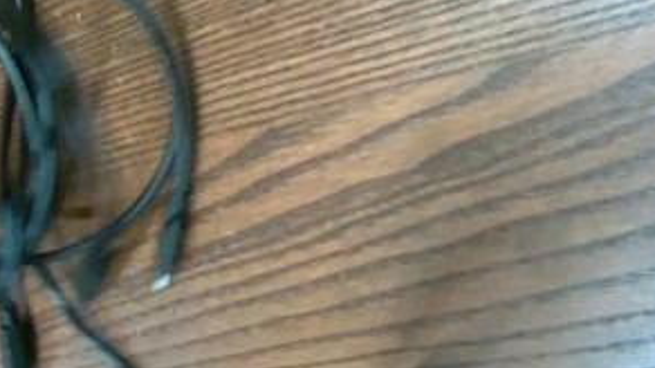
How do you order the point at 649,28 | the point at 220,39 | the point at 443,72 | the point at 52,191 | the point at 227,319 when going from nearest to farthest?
the point at 649,28 → the point at 443,72 → the point at 220,39 → the point at 227,319 → the point at 52,191

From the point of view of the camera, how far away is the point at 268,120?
0.710 ft

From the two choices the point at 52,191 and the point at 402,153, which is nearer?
the point at 402,153

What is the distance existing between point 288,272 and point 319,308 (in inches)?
0.58

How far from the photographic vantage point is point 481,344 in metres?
0.204

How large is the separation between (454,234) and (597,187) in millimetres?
40

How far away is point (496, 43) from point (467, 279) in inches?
2.53

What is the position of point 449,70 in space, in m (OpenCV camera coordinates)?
(0.031, -0.029, 0.185)

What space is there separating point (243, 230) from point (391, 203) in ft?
0.180

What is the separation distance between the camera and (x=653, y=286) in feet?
0.577

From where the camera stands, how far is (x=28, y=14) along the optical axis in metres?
0.251

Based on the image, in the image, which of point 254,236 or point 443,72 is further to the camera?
point 254,236

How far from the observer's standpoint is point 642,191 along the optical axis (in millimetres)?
170

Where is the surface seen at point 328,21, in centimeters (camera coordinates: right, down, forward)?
(0.0, -4.4, 19.7)

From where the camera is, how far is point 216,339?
0.255 meters

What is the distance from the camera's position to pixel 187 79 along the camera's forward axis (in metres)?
0.227

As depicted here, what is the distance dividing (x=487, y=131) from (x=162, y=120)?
0.356 ft

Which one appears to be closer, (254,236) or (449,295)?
(449,295)

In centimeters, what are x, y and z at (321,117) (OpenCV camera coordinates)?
(-0.2, -1.9, 20.7)

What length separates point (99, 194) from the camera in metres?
0.263

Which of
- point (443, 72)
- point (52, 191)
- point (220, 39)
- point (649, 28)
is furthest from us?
point (52, 191)

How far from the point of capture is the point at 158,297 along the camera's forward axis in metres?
0.264

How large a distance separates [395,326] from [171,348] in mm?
95
